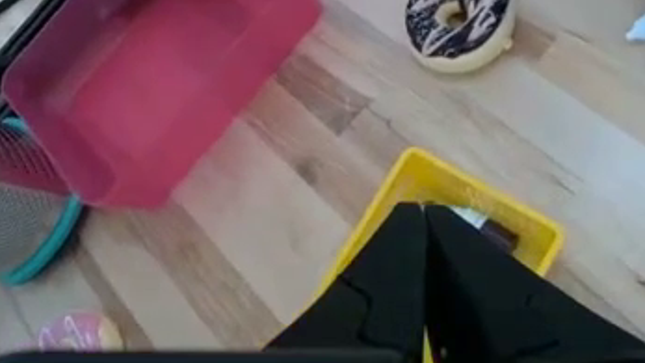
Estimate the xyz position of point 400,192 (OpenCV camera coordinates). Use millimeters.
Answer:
(53, 7, 404)

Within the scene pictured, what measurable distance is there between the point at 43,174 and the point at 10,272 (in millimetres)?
90

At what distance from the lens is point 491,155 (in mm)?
426

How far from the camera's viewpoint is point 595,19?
0.418m

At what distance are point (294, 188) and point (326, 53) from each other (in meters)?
0.118

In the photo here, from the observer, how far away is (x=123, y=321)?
519 millimetres

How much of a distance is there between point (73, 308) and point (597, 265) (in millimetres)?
425

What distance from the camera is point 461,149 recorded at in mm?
437

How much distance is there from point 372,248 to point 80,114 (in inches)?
22.22

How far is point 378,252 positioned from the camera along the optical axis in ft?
0.277

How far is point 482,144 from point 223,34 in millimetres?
259

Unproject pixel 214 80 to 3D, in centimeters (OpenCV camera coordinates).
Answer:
(-8.4, -8.0, 47.8)

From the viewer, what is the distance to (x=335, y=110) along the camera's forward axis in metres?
0.487

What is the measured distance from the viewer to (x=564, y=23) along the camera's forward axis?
427 millimetres

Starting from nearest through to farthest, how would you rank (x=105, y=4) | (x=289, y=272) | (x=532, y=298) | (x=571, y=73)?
(x=532, y=298)
(x=571, y=73)
(x=289, y=272)
(x=105, y=4)

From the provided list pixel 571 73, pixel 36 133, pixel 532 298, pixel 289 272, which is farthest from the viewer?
pixel 36 133

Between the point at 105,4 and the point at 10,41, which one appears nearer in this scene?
the point at 105,4

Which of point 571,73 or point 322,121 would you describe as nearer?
point 571,73

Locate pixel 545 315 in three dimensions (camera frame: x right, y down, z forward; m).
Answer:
(0.025, 0.015, 0.066)

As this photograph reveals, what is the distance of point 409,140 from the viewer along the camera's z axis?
17.92 inches

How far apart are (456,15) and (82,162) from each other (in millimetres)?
337

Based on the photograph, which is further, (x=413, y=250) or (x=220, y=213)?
(x=220, y=213)

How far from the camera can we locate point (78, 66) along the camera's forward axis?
0.594 meters
